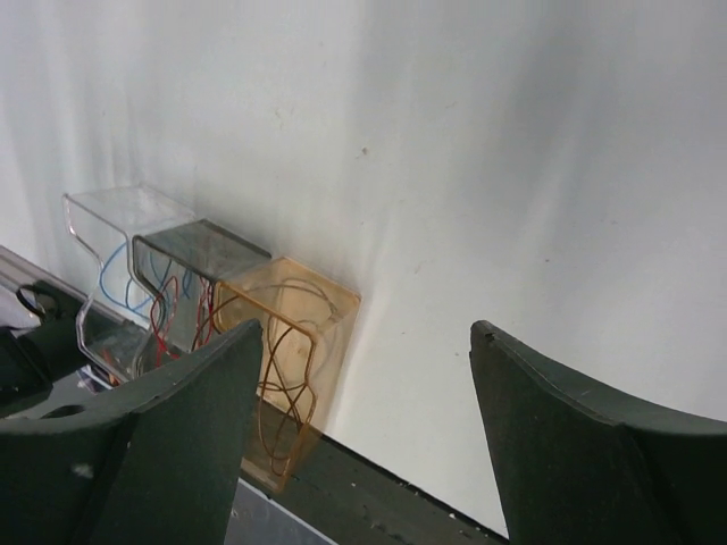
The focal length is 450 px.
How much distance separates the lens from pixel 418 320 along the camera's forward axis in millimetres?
301

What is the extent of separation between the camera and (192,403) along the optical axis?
0.090 metres

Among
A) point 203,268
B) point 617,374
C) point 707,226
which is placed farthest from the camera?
point 203,268

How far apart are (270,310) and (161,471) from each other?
196 mm

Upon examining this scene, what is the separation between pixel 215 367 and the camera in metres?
0.103

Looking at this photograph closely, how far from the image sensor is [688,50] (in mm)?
188

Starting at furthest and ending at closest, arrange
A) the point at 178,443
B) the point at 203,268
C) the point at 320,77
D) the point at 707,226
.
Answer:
1. the point at 203,268
2. the point at 320,77
3. the point at 707,226
4. the point at 178,443

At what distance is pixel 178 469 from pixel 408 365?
0.244 m

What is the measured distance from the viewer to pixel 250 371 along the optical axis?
13.3 cm

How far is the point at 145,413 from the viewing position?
2.84 inches

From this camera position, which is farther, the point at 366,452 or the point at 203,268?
the point at 366,452

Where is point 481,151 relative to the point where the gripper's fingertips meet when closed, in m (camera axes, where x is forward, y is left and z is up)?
(0.093, -0.063, 0.085)

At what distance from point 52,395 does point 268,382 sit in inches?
16.69

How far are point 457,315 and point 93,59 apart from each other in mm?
357

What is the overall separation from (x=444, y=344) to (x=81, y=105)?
37.6cm

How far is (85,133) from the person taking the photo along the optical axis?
0.401m

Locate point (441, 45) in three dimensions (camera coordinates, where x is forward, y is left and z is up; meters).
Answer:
(0.233, -0.038, 0.121)

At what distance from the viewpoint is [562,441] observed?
3.04 inches

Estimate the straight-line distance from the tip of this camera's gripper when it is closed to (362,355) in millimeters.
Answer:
191

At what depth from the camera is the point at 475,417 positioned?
0.306m

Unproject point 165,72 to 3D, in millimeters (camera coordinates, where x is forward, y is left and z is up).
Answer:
(330, 153, 153)

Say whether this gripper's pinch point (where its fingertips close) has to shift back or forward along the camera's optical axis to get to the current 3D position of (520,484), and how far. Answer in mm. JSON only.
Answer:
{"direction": "back", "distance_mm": 50}

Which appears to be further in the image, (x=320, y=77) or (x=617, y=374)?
(x=320, y=77)

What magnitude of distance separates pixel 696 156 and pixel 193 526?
0.239m

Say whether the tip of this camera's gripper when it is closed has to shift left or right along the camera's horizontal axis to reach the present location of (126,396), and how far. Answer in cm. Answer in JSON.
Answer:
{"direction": "left", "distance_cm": 4.4}

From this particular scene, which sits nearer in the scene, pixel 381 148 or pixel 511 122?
pixel 511 122

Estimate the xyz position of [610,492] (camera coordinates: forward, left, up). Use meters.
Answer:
(0.062, -0.034, -0.031)
